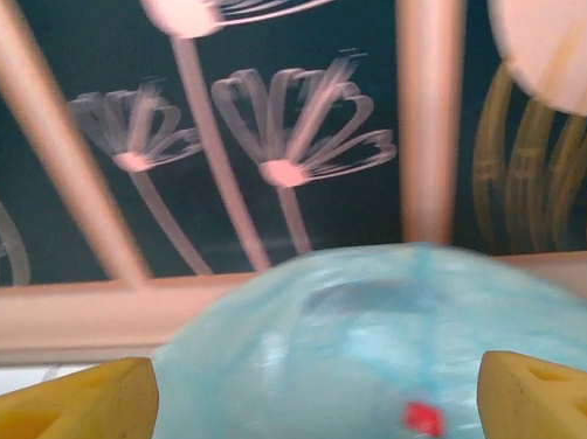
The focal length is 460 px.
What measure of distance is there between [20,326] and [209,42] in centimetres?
50.4

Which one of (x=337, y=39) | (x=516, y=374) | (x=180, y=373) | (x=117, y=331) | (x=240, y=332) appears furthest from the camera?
(x=117, y=331)

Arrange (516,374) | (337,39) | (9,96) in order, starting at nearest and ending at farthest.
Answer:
(516,374) → (337,39) → (9,96)

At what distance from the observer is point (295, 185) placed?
1.509 feet

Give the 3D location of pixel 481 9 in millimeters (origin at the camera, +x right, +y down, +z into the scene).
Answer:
(143, -159, 342)

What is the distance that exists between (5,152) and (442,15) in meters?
0.426

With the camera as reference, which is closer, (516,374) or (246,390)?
(516,374)

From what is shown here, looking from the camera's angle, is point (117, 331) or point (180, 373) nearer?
point (180, 373)

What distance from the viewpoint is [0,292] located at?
0.602 meters

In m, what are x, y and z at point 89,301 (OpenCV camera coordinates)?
(-0.263, 0.106, 0.601)

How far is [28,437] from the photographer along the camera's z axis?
0.073 metres

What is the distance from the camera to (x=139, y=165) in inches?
18.04

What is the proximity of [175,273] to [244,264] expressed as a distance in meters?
0.087

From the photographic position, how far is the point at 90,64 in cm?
39.4

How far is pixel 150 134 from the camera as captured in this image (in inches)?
17.10

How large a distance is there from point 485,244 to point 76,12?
1.458ft

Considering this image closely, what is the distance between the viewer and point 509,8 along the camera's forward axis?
339 mm

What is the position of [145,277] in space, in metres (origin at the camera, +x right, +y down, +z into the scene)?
(-0.178, 0.070, 0.563)

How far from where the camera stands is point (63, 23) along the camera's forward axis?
1.225 feet

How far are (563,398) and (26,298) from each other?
666 mm

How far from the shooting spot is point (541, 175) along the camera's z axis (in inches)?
16.98

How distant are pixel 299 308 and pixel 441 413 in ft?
0.383
